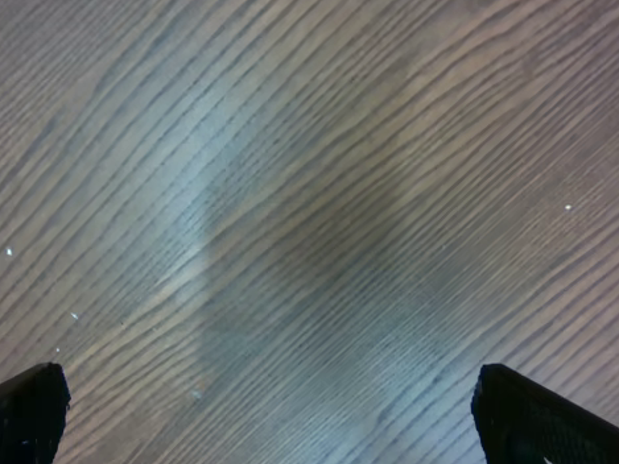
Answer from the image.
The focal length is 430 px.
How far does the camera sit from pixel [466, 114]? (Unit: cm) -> 27.4
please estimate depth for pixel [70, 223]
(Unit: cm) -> 25.5
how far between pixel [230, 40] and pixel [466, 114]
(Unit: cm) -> 15.1
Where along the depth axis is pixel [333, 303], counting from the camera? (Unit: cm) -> 28.0
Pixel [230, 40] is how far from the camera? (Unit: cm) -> 25.2
